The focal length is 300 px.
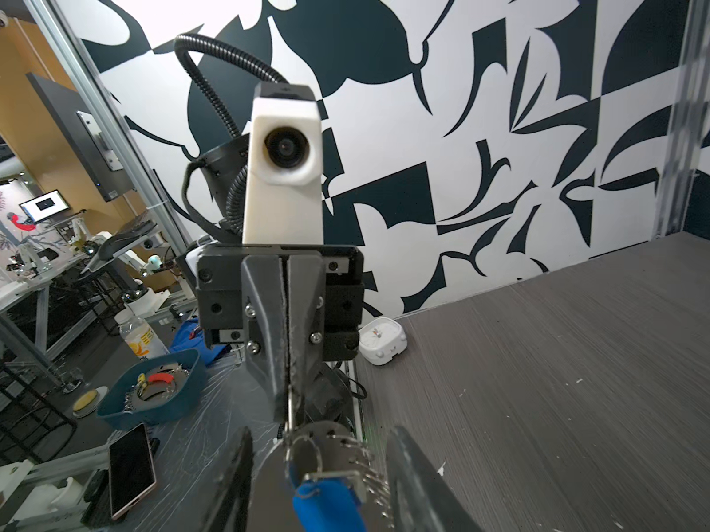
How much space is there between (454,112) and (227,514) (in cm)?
66.5

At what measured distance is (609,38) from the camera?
0.584 meters

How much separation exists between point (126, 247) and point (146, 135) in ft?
0.777

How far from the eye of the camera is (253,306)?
0.141 m

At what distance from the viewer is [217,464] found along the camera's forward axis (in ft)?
0.226

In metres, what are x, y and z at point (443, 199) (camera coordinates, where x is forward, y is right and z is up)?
(0.676, 0.186, 0.135)

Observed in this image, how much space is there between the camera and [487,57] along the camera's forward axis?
56.8cm

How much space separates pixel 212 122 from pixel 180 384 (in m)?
0.555

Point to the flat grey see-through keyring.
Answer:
[329,438]

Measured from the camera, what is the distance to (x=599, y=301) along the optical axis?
60.2 cm

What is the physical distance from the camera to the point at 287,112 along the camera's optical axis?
0.126 meters

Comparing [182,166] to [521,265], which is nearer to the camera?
[182,166]

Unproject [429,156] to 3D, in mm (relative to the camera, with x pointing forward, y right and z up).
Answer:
(631, 145, 208)

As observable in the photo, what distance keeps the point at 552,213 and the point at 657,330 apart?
282 millimetres

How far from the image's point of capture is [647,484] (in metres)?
0.374

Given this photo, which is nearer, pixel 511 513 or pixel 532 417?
pixel 511 513

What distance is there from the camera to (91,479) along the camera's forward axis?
52.5cm

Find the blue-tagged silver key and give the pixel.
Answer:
[325,502]

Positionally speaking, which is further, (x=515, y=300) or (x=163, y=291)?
(x=163, y=291)
